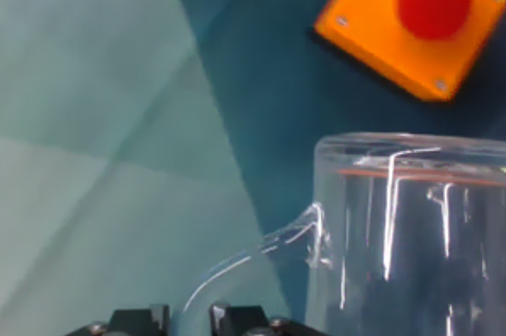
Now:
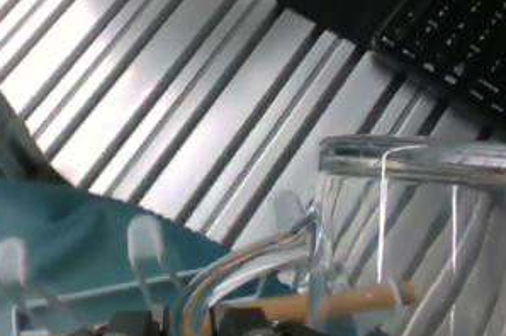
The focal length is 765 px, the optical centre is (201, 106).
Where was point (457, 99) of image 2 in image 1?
out of view
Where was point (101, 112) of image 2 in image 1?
out of view
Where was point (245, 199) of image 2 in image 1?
out of view
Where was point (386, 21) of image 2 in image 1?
out of view
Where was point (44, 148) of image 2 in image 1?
out of view
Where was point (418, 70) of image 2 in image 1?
out of view
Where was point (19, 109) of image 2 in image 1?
out of view
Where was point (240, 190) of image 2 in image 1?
out of view
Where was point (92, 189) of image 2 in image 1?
out of view
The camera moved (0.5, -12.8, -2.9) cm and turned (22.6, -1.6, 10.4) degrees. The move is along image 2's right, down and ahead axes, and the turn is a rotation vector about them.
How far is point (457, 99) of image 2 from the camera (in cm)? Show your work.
Match in image 1: out of view, so can't triangulate
Estimated depth ≈ 60.5 cm
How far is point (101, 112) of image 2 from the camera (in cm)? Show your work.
Match in image 1: out of view, so can't triangulate
Estimated depth ≈ 63.2 cm
